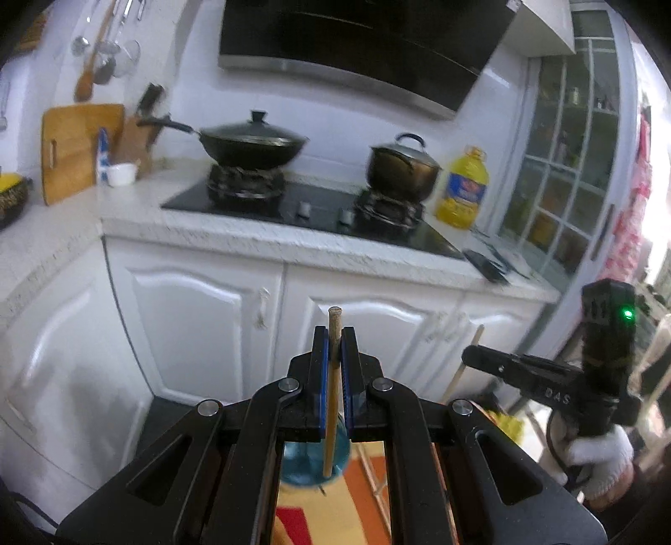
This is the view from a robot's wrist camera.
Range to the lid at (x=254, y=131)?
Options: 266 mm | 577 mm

577 mm

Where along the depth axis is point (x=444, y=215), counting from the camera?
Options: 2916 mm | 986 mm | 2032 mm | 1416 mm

986 mm

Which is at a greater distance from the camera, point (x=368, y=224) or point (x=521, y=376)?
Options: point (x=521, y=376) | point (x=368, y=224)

point (x=368, y=224)

